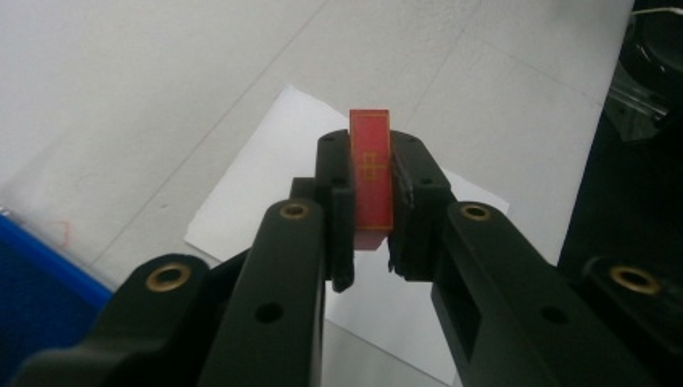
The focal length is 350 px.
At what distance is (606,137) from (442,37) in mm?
134

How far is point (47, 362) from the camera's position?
4.2 cm

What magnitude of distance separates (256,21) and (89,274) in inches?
6.90

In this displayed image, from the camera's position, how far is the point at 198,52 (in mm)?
212

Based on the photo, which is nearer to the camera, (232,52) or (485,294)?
(485,294)

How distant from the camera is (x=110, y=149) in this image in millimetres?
183

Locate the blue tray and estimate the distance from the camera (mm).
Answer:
[36, 279], 143 mm

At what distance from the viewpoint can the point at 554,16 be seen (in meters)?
0.264

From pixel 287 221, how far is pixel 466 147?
6.30 inches

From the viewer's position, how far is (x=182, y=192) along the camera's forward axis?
0.178m

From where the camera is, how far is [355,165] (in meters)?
0.105

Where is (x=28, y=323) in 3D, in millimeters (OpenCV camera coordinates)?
(-123, 52, 137)

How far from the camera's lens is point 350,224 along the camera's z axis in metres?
0.088

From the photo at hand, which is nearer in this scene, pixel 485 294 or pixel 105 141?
pixel 485 294

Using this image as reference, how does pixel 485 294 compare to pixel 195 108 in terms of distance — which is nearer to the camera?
pixel 485 294

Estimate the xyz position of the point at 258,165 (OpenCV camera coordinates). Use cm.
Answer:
(-4.4, -1.5, 18.8)

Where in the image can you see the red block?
(371, 173)

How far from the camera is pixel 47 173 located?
0.571 ft

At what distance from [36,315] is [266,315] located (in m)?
0.140
